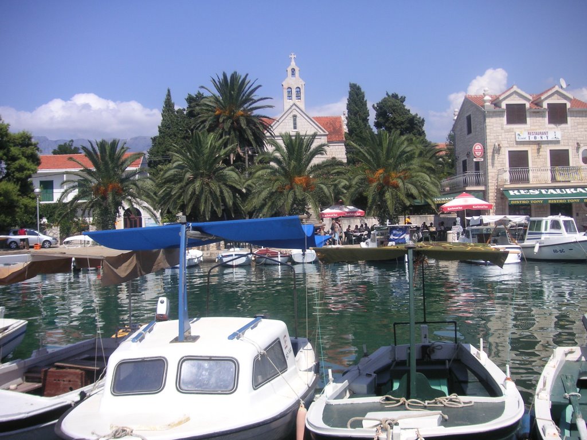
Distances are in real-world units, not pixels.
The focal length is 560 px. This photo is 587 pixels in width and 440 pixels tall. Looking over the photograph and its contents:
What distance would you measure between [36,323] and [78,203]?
20.2 m

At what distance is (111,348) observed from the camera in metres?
11.2

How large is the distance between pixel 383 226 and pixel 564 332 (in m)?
20.3

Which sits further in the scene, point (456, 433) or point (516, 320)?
point (516, 320)

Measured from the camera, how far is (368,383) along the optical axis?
28.4 ft

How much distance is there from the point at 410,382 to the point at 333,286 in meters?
16.8

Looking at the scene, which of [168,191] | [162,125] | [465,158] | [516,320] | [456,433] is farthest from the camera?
[162,125]

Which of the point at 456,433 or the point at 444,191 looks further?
the point at 444,191

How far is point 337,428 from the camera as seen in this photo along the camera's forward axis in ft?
21.5

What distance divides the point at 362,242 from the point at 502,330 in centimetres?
1808

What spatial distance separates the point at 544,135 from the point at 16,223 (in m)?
38.5

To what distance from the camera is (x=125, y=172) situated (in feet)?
126

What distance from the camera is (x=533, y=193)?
1527 inches

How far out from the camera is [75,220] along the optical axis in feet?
148

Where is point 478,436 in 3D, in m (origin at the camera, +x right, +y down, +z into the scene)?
(2.09, 2.44, 6.35)

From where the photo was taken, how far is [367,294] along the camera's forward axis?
72.2ft

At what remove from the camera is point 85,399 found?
26.7ft

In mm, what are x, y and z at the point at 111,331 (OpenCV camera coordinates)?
(-5327, 3263, 16500)

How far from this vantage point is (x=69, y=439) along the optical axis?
21.4 ft

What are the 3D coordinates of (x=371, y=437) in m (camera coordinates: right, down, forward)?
(0.87, 2.44, 6.32)

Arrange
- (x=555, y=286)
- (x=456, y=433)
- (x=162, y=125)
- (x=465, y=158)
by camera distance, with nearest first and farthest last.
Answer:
(x=456, y=433)
(x=555, y=286)
(x=465, y=158)
(x=162, y=125)

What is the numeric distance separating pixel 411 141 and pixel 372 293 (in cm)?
2424

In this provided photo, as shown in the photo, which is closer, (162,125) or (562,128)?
(562,128)
